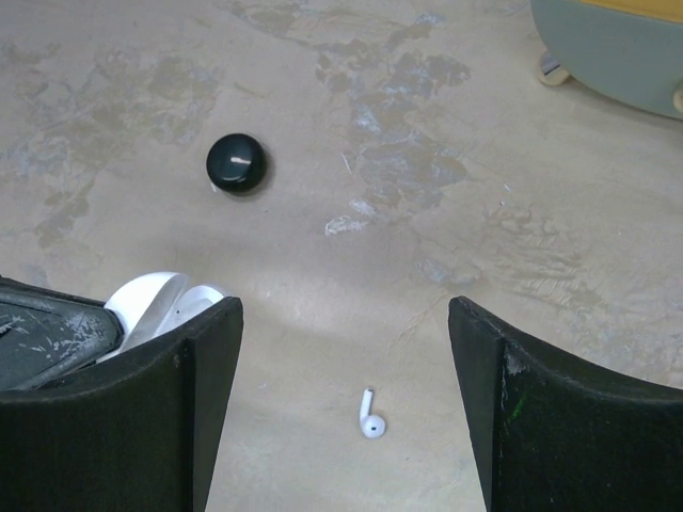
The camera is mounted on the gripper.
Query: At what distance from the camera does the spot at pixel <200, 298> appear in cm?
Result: The spot at pixel <200, 298> sits about 16.5 cm away.
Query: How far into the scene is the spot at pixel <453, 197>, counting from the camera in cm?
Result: Maybe 31.5 cm.
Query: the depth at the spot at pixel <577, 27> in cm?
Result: Maybe 24.0 cm.
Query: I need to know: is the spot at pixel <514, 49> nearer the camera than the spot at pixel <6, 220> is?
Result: yes
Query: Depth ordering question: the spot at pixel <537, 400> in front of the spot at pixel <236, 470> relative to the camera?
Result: yes
